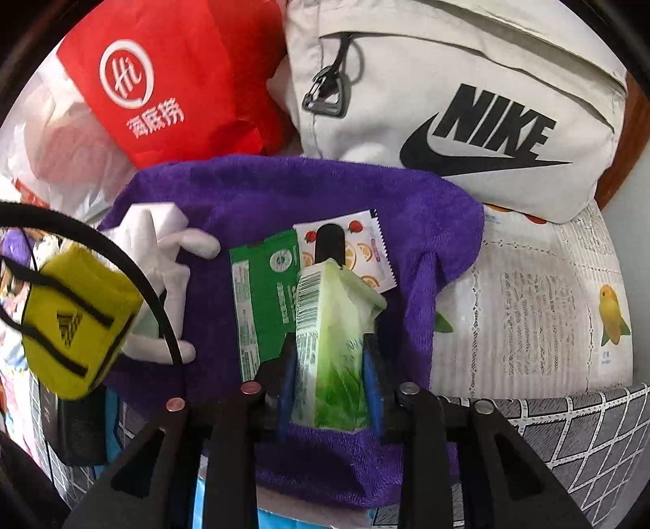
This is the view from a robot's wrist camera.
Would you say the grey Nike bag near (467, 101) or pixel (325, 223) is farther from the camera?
pixel (325, 223)
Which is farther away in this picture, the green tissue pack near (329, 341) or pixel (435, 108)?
pixel (435, 108)
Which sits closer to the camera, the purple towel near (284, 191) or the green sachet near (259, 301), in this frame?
green sachet
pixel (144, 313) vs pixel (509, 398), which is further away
pixel (144, 313)
